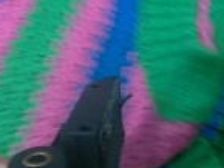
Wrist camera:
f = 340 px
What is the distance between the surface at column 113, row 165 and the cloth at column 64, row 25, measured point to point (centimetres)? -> About 8.5 centimetres.
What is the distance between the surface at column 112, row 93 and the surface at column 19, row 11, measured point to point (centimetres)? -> About 9.0 centimetres.
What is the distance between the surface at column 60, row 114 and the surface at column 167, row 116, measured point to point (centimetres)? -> About 3.9 centimetres.
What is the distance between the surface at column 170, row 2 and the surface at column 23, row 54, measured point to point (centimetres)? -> About 6.7 centimetres.
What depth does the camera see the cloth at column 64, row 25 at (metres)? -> About 0.154 metres.
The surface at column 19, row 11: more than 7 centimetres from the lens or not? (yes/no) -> Yes.
